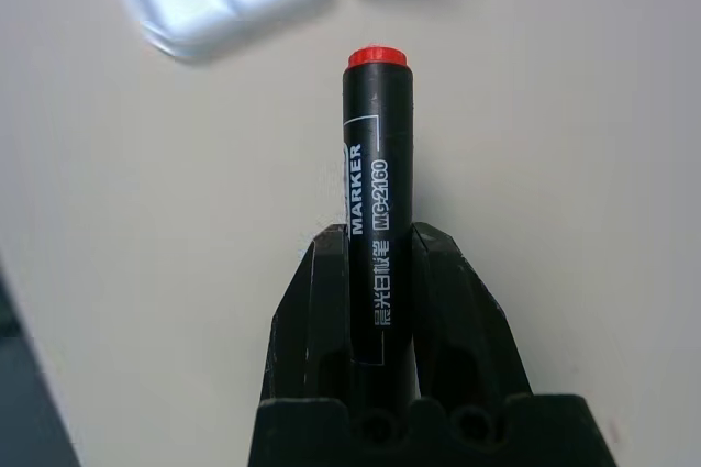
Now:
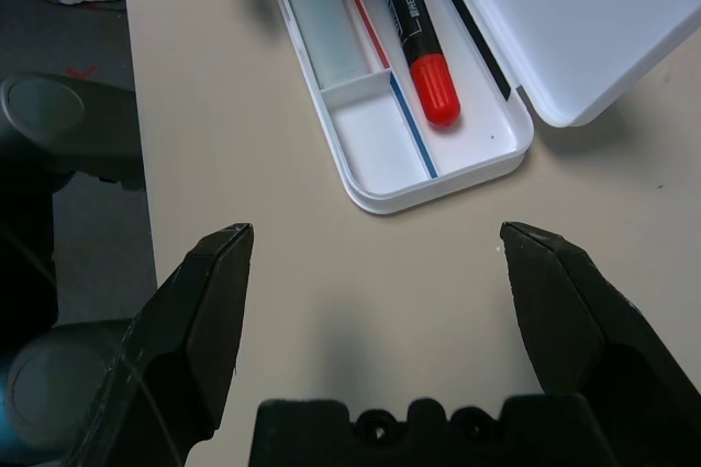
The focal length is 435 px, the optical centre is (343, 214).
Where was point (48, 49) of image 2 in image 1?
out of view
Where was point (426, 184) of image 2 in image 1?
[226, 19]
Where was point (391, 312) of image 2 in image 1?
[211, 147]
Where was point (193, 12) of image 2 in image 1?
out of view
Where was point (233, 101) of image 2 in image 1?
out of view
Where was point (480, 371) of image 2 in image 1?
[295, 185]
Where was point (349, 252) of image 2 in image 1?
[164, 97]
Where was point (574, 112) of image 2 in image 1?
out of view
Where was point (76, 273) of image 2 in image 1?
out of view
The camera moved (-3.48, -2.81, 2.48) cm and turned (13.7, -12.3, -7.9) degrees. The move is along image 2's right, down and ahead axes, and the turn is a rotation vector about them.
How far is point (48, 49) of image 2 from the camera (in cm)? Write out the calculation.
Match in image 1: out of view, so can't triangulate
Estimated depth ~ 121.8 cm
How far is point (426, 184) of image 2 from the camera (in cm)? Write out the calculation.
Match in image 1: (226, 19)
Lens distortion: small
With the camera's turn undone = (226, 19) rotated by (-13.7, 12.3, 7.9) degrees = (345, 131)
Shift in x = 345 - 426 = -81 px
Pixels from centre = 345 - 343 = 2 px
Depth = (focal length * move right - pixels from centre * move ahead) / shift = (435 * (-3.48) - 2 * 2.48) / (-81) = (-1513.8 - 4.96) / (-81) = -1518.76 / (-81) = 18.8 cm
